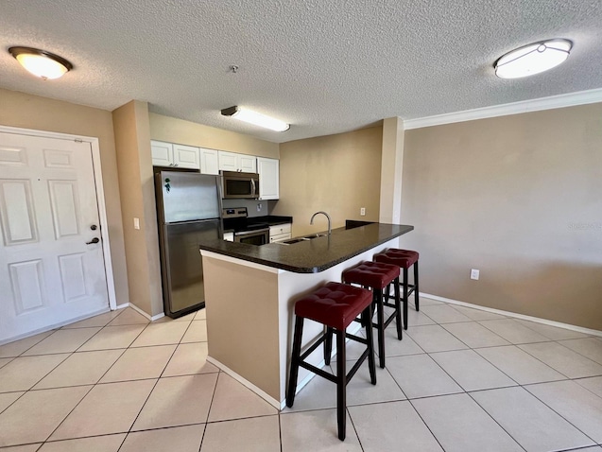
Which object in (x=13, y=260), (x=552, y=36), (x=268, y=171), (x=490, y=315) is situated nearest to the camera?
(x=552, y=36)

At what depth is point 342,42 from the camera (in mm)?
1461

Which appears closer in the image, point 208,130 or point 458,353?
point 458,353

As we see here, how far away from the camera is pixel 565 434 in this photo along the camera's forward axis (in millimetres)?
1382

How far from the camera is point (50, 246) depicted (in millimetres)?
2444

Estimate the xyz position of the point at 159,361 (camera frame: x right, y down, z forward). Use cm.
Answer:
(-117, 112, 200)

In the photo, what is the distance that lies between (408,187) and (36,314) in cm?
429

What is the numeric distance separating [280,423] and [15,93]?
343 cm

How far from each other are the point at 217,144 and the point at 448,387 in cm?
361

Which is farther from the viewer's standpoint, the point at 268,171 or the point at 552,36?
the point at 268,171

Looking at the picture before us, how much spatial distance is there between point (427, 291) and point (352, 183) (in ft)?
5.94

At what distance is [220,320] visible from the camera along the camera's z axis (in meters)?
1.85

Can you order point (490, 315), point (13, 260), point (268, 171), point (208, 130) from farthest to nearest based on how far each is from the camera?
point (268, 171), point (208, 130), point (490, 315), point (13, 260)

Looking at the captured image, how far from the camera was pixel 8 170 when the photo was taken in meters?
2.18

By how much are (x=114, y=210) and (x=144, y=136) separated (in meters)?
0.97

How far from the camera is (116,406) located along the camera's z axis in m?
1.58

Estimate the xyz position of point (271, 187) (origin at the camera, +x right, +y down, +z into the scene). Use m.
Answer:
(-0.52, -0.68, 4.34)

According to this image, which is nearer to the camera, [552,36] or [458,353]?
[552,36]

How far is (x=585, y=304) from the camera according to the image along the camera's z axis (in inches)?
93.4

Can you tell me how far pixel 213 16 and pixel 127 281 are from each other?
2.95 m

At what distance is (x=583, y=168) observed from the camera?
7.44 ft

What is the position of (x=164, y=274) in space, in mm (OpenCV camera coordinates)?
(-1490, 533, 2665)

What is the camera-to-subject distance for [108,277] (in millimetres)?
2824
